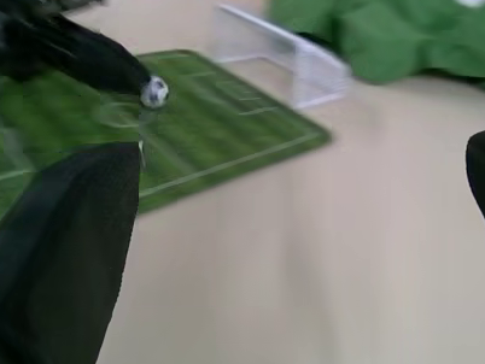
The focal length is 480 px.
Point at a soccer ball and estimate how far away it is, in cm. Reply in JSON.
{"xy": [153, 93], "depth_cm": 30.2}
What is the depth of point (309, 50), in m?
0.366
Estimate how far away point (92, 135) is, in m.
0.298
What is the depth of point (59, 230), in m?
0.064
